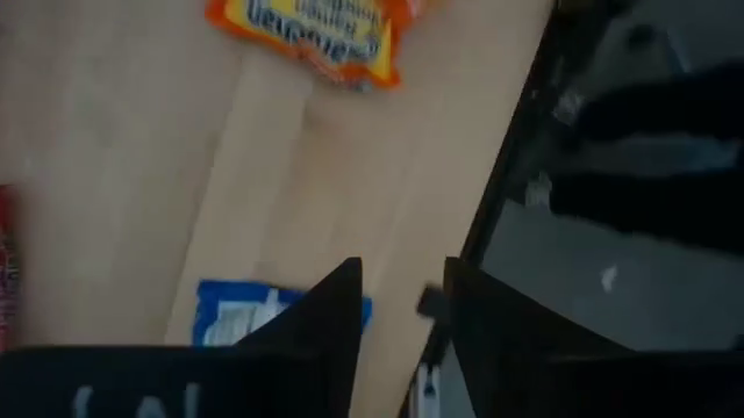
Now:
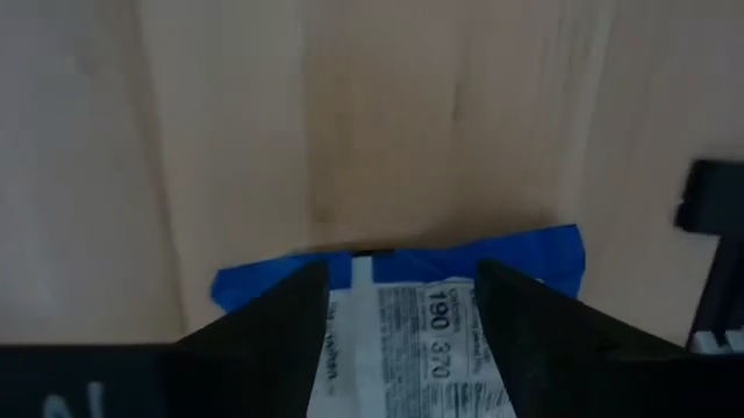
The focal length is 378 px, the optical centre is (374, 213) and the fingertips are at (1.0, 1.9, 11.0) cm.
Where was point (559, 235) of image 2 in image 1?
[364, 301]
